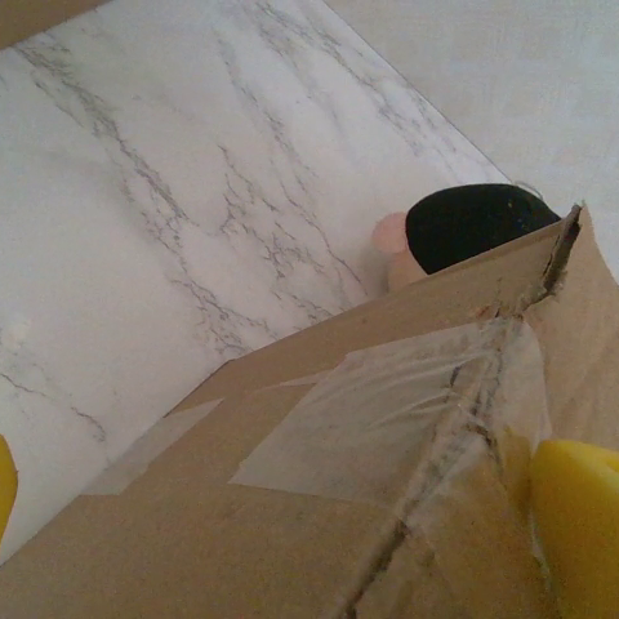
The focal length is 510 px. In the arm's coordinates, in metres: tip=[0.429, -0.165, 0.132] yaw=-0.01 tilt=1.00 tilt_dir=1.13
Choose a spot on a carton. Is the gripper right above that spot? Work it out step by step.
Carton: pixel (337, 476)
Spot straight below the gripper: (159, 473)
Gap right in the image: about 0.007 m
Gap up in the image: about -0.002 m
Image right, in the arm's axes = (cos(yaw), sin(yaw)) = (cos(-0.01), sin(-0.01)) = (1.000, -0.010)
Image up, in the arm's axes = (-sin(yaw), cos(yaw)) = (0.010, 1.000)
Move = gap right * image right + gap up * image up = 0.007 * (1.000, -0.010) + (-0.002) * (0.010, 1.000) = (0.007, -0.002) m
Target = tip + move = (0.429, -0.165) + (0.007, -0.002) = (0.436, -0.167) m
Length of the move = sqrt(0.007^2 + (-0.002)^2) = 0.007 m
Lined up (within 0.02 m)? 0.007 < 0.02, so yes
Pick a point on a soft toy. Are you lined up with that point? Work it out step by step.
Soft toy: pixel (454, 225)
Spot straight below the gripper: (159, 473)
Gap right in the image: about 0.154 m
Gap up in the image: about 0.130 m
Image right, in the arm's axes = (cos(yaw), sin(yaw)) = (cos(-0.01), sin(-0.01)) = (1.000, -0.010)
Image up, in the arm's axes = (-sin(yaw), cos(yaw)) = (0.010, 1.000)
Move = gap right * image right + gap up * image up = 0.154 * (1.000, -0.010) + 0.130 * (0.010, 1.000) = (0.155, 0.128) m
Target = tip + move = (0.429, -0.165) + (0.155, 0.128) = (0.584, -0.037) m
Length of the move = sqrt(0.155^2 + 0.128^2) = 0.201 m
Lined up (within 0.02 m)? 0.201 >= 0.02, so no
